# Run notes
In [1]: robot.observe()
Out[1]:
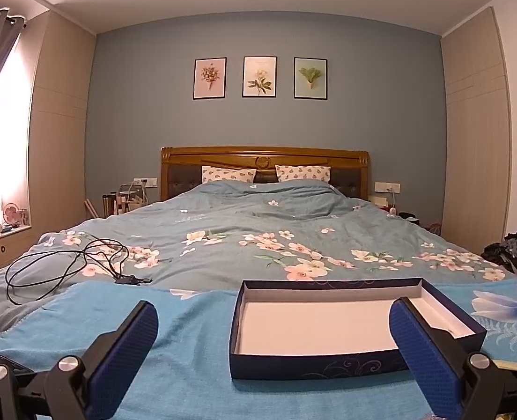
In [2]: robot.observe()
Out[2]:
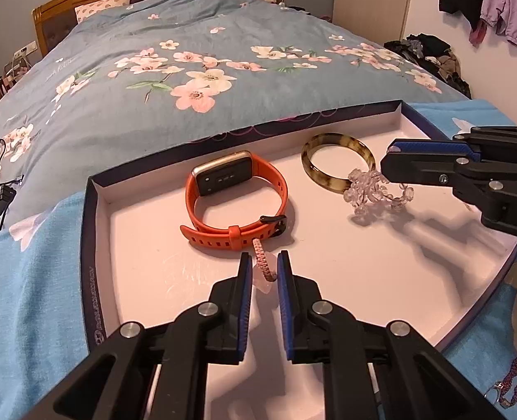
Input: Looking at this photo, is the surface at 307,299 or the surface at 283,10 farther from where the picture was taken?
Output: The surface at 283,10
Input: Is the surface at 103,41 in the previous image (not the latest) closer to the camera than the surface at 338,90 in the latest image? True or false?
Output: False
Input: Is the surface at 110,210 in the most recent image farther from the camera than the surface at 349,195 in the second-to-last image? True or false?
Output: False
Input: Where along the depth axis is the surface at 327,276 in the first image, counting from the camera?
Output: 67 centimetres
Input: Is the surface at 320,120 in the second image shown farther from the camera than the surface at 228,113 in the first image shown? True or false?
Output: False
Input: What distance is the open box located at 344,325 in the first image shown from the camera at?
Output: 34 centimetres
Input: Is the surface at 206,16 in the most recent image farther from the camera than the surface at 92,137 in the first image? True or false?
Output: False
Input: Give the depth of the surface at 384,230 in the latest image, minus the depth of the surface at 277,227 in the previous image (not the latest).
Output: -99 centimetres
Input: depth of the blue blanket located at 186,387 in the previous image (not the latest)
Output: 23 centimetres
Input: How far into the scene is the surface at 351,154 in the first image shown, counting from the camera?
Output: 238 centimetres
